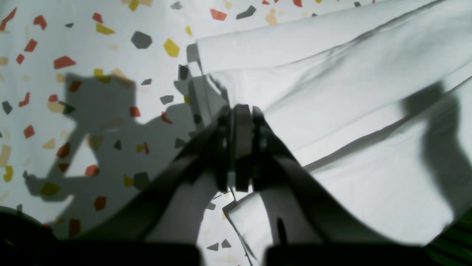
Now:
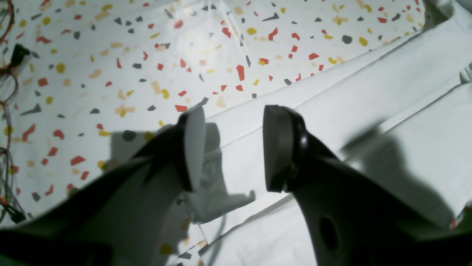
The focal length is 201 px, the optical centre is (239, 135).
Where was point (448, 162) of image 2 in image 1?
out of view
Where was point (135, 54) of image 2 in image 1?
out of view
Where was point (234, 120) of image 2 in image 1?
[288, 44]
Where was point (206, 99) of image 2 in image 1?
[253, 8]
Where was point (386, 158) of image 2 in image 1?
[446, 123]
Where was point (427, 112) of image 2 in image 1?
out of view
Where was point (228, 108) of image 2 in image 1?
[280, 27]
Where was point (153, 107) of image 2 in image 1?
[179, 4]
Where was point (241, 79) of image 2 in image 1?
out of view
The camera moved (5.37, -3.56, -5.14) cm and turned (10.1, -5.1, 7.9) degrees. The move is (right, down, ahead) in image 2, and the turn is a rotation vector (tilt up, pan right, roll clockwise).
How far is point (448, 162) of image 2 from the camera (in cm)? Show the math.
Match in image 1: out of view, so can't triangulate
Estimated depth: about 23.8 cm
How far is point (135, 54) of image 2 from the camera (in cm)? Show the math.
Match in image 1: out of view, so can't triangulate
Estimated depth: about 23.7 cm
